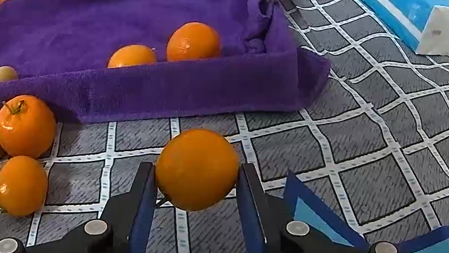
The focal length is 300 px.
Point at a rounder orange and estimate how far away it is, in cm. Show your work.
Position in the image: (197, 167)
Opposite edges: (167, 198), (226, 139)
Size in the image = √((226 - 167)² + (198 - 139)²) = 83 px
Real size ≈ 3.1 cm
Distance from the camera = focal length · real size / size in the image = 300 · 3.1 / 83 = 11.2 cm
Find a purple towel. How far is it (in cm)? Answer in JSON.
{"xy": [60, 36], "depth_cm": 29.5}
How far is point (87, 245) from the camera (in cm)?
6.5
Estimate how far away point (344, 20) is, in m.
0.264
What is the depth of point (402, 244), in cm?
10.7
